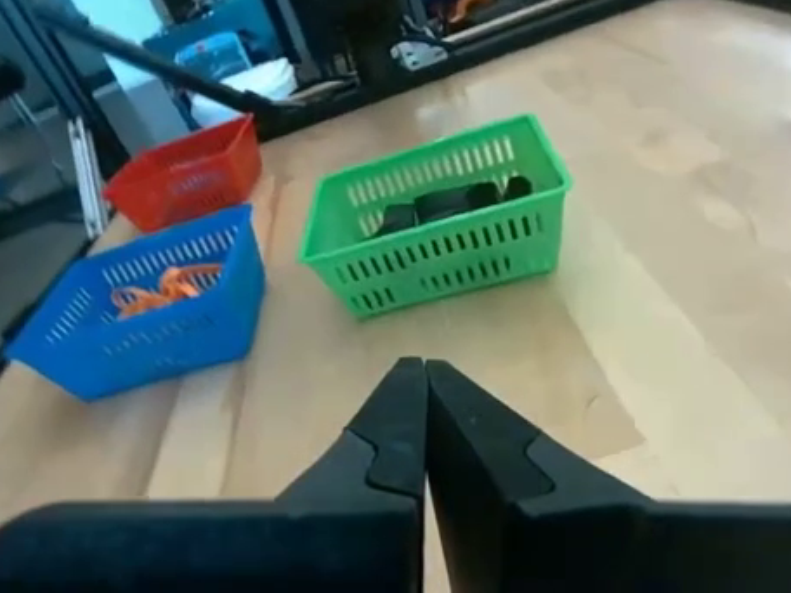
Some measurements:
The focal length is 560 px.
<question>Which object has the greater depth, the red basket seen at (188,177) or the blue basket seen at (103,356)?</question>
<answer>I think the red basket.</answer>
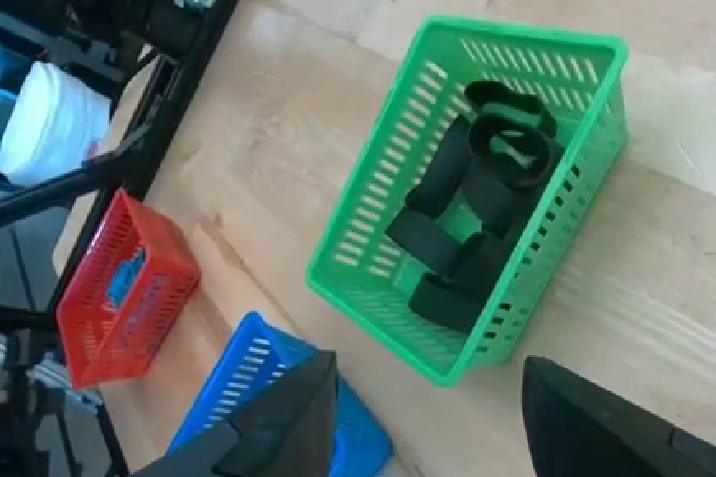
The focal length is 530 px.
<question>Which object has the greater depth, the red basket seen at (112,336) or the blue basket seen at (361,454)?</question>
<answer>I think the red basket.</answer>
